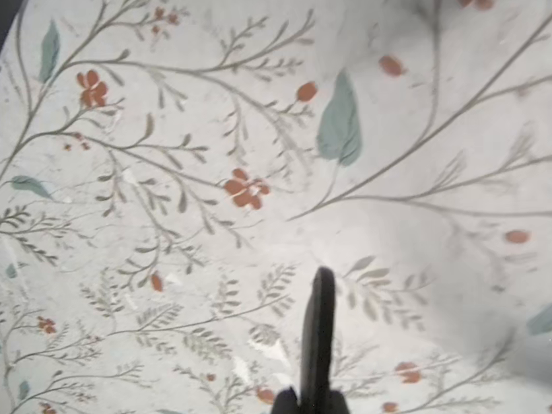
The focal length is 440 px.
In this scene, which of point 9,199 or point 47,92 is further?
point 9,199

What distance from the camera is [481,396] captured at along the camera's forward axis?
19.1cm

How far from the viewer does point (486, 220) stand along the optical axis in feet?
0.503

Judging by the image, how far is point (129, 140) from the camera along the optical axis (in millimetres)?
201

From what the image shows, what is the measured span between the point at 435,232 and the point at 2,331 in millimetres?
294

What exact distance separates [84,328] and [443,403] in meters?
0.205

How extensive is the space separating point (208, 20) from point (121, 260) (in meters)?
0.131

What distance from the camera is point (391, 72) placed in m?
0.142

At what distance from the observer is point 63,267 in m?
0.263

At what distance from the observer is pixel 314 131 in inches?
6.44

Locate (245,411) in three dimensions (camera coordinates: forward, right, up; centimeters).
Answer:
(26.0, -1.5, -10.4)

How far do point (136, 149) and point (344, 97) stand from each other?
9.9 cm

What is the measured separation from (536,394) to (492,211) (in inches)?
3.20

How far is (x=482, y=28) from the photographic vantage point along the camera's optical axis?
0.410 ft

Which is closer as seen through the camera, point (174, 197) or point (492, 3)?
point (492, 3)

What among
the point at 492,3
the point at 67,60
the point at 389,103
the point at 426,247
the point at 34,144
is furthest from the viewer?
the point at 34,144

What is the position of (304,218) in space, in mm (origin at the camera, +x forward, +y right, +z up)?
(184, 12, -3)

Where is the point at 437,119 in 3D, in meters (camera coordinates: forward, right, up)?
(0.143, 0.055, 0.028)

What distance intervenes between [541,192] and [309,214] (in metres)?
0.086

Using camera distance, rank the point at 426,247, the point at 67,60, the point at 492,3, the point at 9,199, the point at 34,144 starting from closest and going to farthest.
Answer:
the point at 492,3 → the point at 426,247 → the point at 67,60 → the point at 34,144 → the point at 9,199

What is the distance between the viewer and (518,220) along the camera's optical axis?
0.149 metres

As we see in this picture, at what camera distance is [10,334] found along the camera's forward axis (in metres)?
0.319

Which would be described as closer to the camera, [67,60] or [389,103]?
[389,103]
